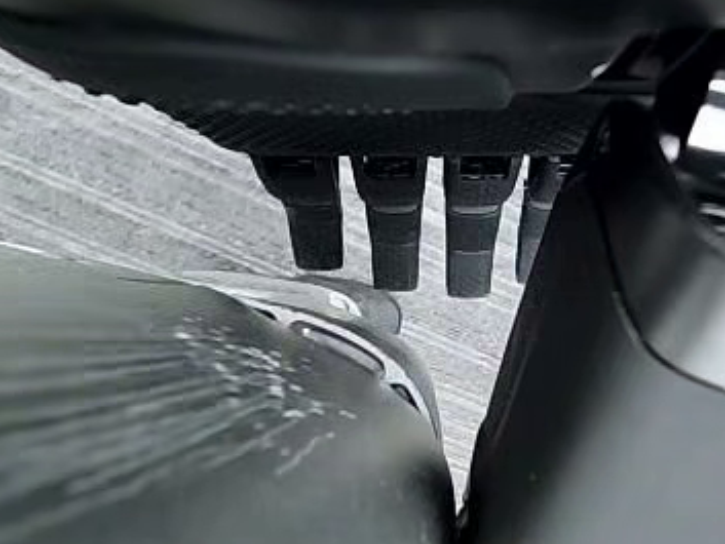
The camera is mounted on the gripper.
What's farther from the viewpoint: the surface at (265, 163) or the surface at (284, 91)?
[A] the surface at (284, 91)
[B] the surface at (265, 163)
=> [B] the surface at (265, 163)
Find the distance between the surface at (374, 185) and the camera.
[A] 9 in
[B] 6 in
[C] 14 in
=> [B] 6 in
Distance of the surface at (530, 469) from camera < 1.6 in?
[A] No
[B] Yes
=> [A] No
What is the Euclidean distance between the surface at (395, 479) and the surface at (374, 185)?
[A] 3 in
[B] 2 in
=> [A] 3 in
Where along the depth axis is the surface at (189, 413), counting from the camera?
[A] 3 in
[B] 1 in
[C] 2 in
=> [A] 3 in
Which is further off, the surface at (395, 479) or the surface at (313, 68)?
[A] the surface at (313, 68)
[B] the surface at (395, 479)
=> [B] the surface at (395, 479)
